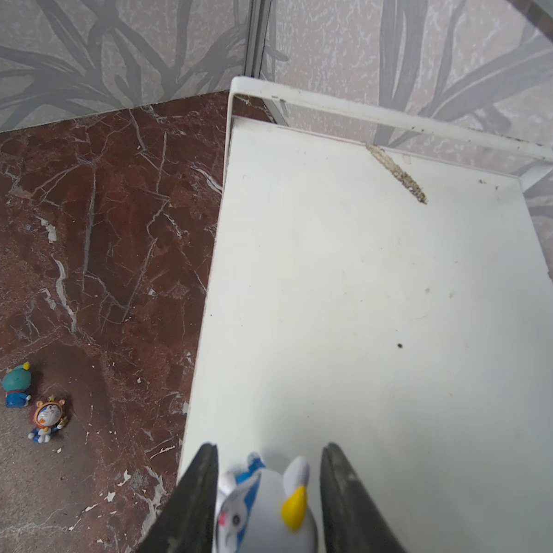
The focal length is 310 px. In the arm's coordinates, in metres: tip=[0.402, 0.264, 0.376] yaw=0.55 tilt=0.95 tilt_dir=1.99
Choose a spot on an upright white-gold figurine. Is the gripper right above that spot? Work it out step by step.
Upright white-gold figurine: at (265, 508)
Where the gripper would land: (249, 454)
Gap right in the image ≈ 0.000 m
Gap up in the image ≈ -0.011 m
Image right, in the arm's axes = (cos(yaw), sin(yaw)) = (cos(0.55), sin(0.55)) = (0.853, 0.523)
Image up, in the arm's axes = (-sin(yaw), cos(yaw)) = (-0.523, 0.853)
Move = gap right · image right + gap up · image up = 0.000 · (0.853, 0.523) + (-0.011) · (-0.523, 0.853) = (0.006, -0.009) m
Target = tip + move = (0.402, 0.264) + (0.006, -0.009) = (0.408, 0.255) m
Length of the move = √(0.006² + (-0.009)²) = 0.011 m
Lined up (within 0.02 m)? 0.011 < 0.02, so yes
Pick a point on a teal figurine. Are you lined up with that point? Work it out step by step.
Teal figurine: at (15, 385)
Where the gripper would land: (249, 454)
Gap right in the image ≈ -0.247 m
Gap up in the image ≈ 0.067 m
Image right, in the arm's axes = (cos(yaw), sin(yaw)) = (cos(0.55), sin(0.55)) = (0.853, 0.523)
Image up, in the arm's axes = (-sin(yaw), cos(yaw)) = (-0.523, 0.853)
Move = gap right · image right + gap up · image up = -0.247 · (0.853, 0.523) + 0.067 · (-0.523, 0.853) = (-0.246, -0.072) m
Target = tip + move = (0.402, 0.264) + (-0.246, -0.072) = (0.156, 0.192) m
Length of the move = √((-0.246)² + (-0.072)²) = 0.256 m
Lined up (within 0.02 m)? 0.256 ≥ 0.02, so no
